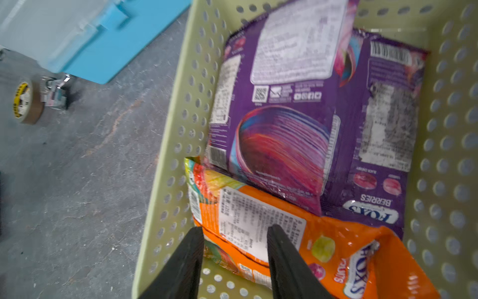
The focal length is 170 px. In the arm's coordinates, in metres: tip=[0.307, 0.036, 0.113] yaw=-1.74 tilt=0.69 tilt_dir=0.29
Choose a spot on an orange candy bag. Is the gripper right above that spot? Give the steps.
Orange candy bag: at (359, 260)
Where the gripper would land: (247, 227)
Gap right in the image ≈ 0.066 m
Gap up in the image ≈ -0.010 m
Image right, in the arm's axes = (cos(yaw), sin(yaw)) = (cos(-1.74), sin(-1.74)) = (-0.168, -0.986)
Image up, in the arm's axes = (-sin(yaw), cos(yaw)) = (0.986, -0.168)
Move = gap right × image right + gap up × image up = 0.066 × (-0.168, -0.986) + (-0.010) × (0.986, -0.168) = (-0.021, -0.063) m
Goal = tip + move = (0.307, 0.036) + (-0.021, -0.063) = (0.286, -0.027) m
Length of the move = √((-0.021)² + (-0.063)²) = 0.066 m
Lined up (within 0.02 m)? 0.066 ≥ 0.02, so no
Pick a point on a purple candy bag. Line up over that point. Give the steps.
Purple candy bag: at (282, 67)
Where the gripper would land: (247, 227)
Gap right in the image ≈ 0.027 m
Gap up in the image ≈ 0.104 m
Image right, in the arm's axes = (cos(yaw), sin(yaw)) = (cos(-1.74), sin(-1.74)) = (-0.168, -0.986)
Image up, in the arm's axes = (-sin(yaw), cos(yaw)) = (0.986, -0.168)
Move = gap right × image right + gap up × image up = 0.027 × (-0.168, -0.986) + 0.104 × (0.986, -0.168) = (0.098, -0.044) m
Goal = tip + move = (0.307, 0.036) + (0.098, -0.044) = (0.405, -0.008) m
Length of the move = √(0.098² + (-0.044)²) = 0.107 m
Lined up to begin with (within 0.02 m)? 0.107 ≥ 0.02, so no
